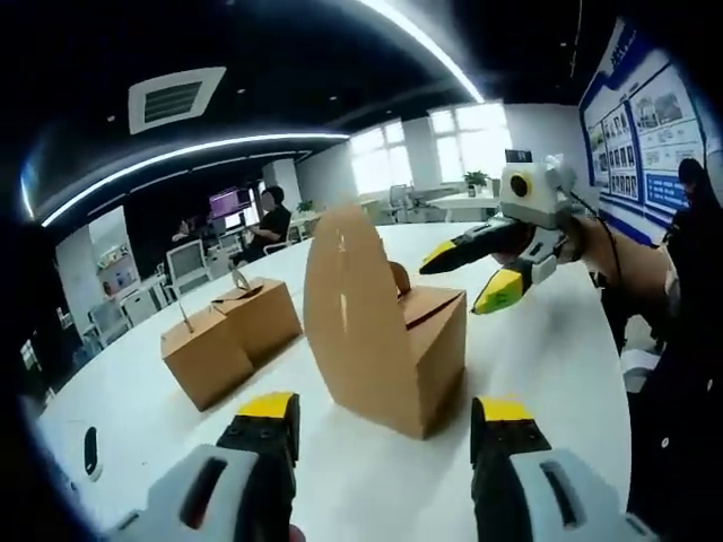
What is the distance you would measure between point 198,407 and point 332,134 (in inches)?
215.71

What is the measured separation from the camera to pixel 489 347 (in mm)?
235

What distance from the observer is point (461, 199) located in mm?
2087

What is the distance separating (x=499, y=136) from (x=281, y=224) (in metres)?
4.14

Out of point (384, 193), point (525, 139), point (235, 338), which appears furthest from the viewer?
point (384, 193)

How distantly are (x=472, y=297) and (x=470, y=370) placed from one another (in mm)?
156

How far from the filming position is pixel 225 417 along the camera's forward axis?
0.633 ft

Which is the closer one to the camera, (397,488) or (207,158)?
(397,488)

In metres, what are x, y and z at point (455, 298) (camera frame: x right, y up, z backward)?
(0.059, -0.007, -0.179)

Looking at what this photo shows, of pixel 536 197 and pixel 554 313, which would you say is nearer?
pixel 536 197

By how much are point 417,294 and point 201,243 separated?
8.529ft

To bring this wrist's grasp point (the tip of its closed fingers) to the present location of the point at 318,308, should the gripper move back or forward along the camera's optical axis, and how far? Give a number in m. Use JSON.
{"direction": "forward", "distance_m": 0.036}

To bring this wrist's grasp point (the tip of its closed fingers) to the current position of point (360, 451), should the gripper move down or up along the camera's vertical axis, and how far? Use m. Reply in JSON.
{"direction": "down", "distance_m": 0.074}

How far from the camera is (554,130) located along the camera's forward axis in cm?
267.5

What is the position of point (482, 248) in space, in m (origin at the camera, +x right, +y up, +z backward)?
(0.114, 0.045, -0.244)

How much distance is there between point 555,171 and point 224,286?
90.0cm

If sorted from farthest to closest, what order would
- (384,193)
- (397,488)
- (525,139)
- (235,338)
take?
(384,193)
(525,139)
(235,338)
(397,488)

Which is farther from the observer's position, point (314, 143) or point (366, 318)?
point (314, 143)

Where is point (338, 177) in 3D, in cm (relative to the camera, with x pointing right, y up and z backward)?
(-102.5, 279.9, -543.5)

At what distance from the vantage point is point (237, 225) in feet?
8.84

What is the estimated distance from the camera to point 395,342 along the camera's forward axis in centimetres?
12.5

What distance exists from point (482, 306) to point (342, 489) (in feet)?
0.55

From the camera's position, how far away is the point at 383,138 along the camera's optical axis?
4559 mm

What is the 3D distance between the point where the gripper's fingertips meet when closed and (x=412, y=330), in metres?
0.04

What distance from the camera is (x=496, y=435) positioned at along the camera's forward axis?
68mm

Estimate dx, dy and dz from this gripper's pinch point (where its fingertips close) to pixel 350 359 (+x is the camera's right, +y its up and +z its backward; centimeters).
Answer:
(-1.7, 0.3, -3.3)

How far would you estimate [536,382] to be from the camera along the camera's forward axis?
0.17m
